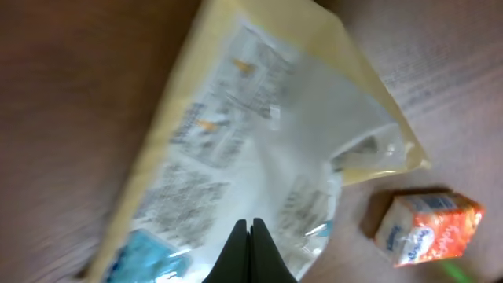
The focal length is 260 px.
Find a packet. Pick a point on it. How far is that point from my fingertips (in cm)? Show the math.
Where the fingertips would meet: at (249, 232), depth ≈ 9.5 cm
Packet: at (428, 228), depth ≈ 19.0 cm
Ahead = object depth - fingertip depth = 19.0 - 9.5 = 9.5 cm
Right of the fingertips ≈ 13.4 cm
Down from the fingertips ≈ 3.1 cm
Total distance = sqrt(ahead^2 + right^2 + down^2) = sqrt(9.5^2 + 13.4^2 + 3.1^2) = 16.7 cm
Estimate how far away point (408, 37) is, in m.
0.152
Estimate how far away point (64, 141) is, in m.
0.126
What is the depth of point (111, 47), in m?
0.115
